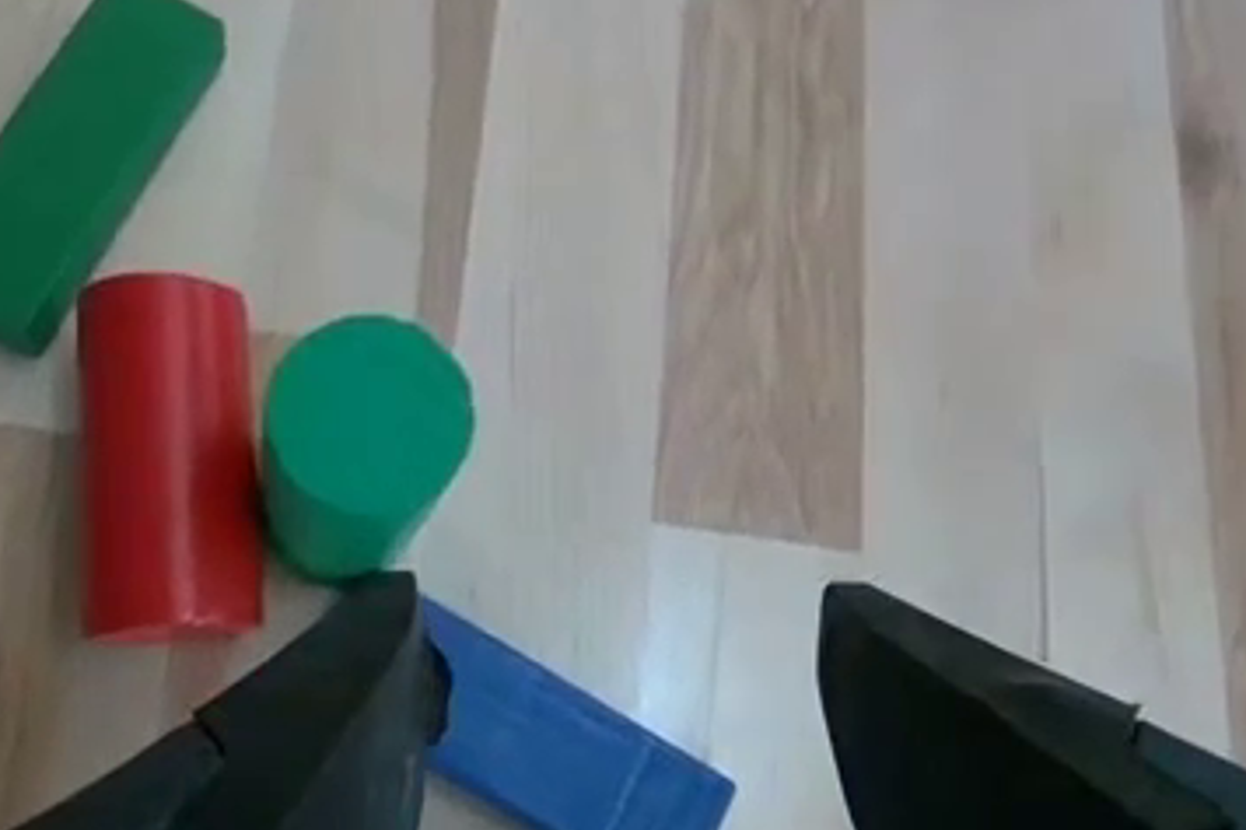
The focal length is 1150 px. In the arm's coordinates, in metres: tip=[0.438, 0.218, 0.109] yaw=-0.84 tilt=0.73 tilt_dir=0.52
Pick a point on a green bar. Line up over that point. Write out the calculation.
Green bar: pixel (5, 260)
Where the gripper would land: (488, 723)
Offset right in the image: about -0.089 m
Offset up in the image: about 0.076 m
Image right, in the arm's axes = (cos(yaw), sin(yaw)) = (cos(-0.84), sin(-0.84)) = (0.667, -0.745)
Image up, in the arm's axes = (-sin(yaw), cos(yaw)) = (0.745, 0.667)
Move = offset right * image right + offset up * image up = -0.089 * (0.667, -0.745) + 0.076 * (0.745, 0.667) = (-0.003, 0.117) m
Target = tip + move = (0.438, 0.218) + (-0.003, 0.117) = (0.435, 0.335) m
Length of the move = sqrt((-0.003)^2 + 0.117^2) = 0.117 m
Lined up before the move (within 0.02 m)? 0.117 >= 0.02, so no
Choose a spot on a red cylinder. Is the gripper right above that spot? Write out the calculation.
Red cylinder: pixel (176, 558)
Where the gripper would land: (488, 723)
Offset right in the image: about -0.053 m
Offset up in the image: about 0.022 m
Image right, in the arm's axes = (cos(yaw), sin(yaw)) = (cos(-0.84), sin(-0.84)) = (0.667, -0.745)
Image up, in the arm's axes = (-sin(yaw), cos(yaw)) = (0.745, 0.667)
Move = offset right * image right + offset up * image up = -0.053 * (0.667, -0.745) + 0.022 * (0.745, 0.667) = (-0.019, 0.054) m
Target = tip + move = (0.438, 0.218) + (-0.019, 0.054) = (0.419, 0.272) m
Length of the move = sqrt((-0.019)^2 + 0.054^2) = 0.057 m
Lined up (within 0.02 m)? 0.057 >= 0.02, so no
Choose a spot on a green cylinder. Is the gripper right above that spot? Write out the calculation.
Green cylinder: pixel (372, 404)
Where the gripper would land: (488, 723)
Offset right in the image: about -0.025 m
Offset up in the image: about 0.038 m
Image right, in the arm's axes = (cos(yaw), sin(yaw)) = (cos(-0.84), sin(-0.84)) = (0.667, -0.745)
Image up, in the arm's axes = (-sin(yaw), cos(yaw)) = (0.745, 0.667)
Move = offset right * image right + offset up * image up = -0.025 * (0.667, -0.745) + 0.038 * (0.745, 0.667) = (0.012, 0.044) m
Target = tip + move = (0.438, 0.218) + (0.012, 0.044) = (0.450, 0.262) m
Length of the move = sqrt(0.012^2 + 0.044^2) = 0.046 m
Lined up (within 0.02 m)? 0.046 >= 0.02, so no
